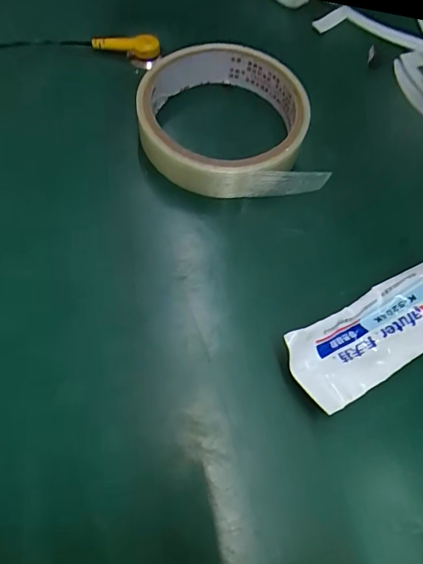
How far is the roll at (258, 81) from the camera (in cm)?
23.3
